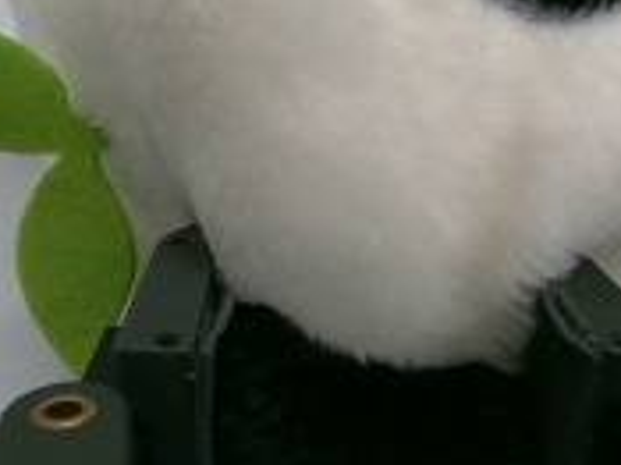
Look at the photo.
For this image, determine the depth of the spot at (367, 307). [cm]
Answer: Approximately 8.6 centimetres
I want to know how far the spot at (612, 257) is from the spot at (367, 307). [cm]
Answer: Approximately 3.3 centimetres
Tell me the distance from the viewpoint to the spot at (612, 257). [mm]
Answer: Approximately 96 millimetres
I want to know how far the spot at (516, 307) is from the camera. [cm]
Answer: Approximately 8.8 centimetres
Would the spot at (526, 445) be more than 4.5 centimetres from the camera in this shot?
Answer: Yep
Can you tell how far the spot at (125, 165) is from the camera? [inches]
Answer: Approximately 3.9 inches
